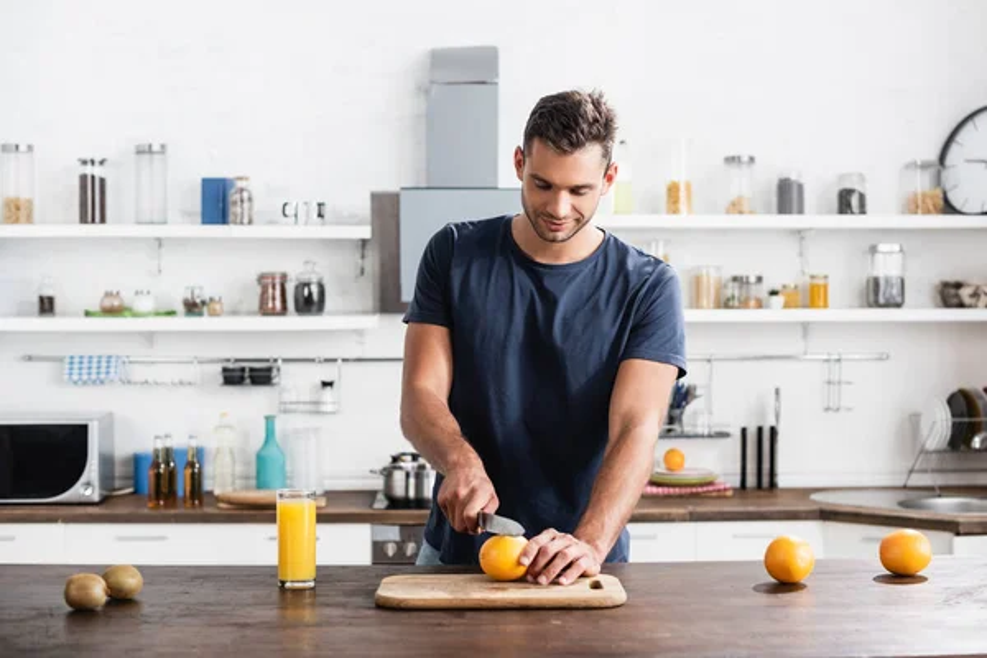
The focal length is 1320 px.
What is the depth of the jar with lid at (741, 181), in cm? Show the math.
Edge pixels: (738, 154), (738, 215)
Real size ≈ 22.8 cm
Size in the image = 215 - 154 = 61 px
Distance from the camera = focal length * real size / size in the image = 1320 * 22.8 / 61 = 493.4 cm
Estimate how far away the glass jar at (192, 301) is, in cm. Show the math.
Edge pixels: (194, 286), (194, 316)
Real size ≈ 11.4 cm
Size in the image = 316 - 286 = 30 px
Distance from the camera = focal length * real size / size in the image = 1320 * 11.4 / 30 = 501.6 cm
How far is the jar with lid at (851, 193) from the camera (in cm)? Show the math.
Edge pixels: (852, 172), (852, 215)
Real size ≈ 16.5 cm
Size in the image = 215 - 172 = 43 px
Distance from the camera = focal length * real size / size in the image = 1320 * 16.5 / 43 = 506.5 cm
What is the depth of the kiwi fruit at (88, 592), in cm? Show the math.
Edge pixels: (63, 592), (108, 592)
Real size ≈ 7.5 cm
Size in the image = 108 - 63 = 45 px
Distance from the camera = focal length * real size / size in the image = 1320 * 7.5 / 45 = 220.0 cm
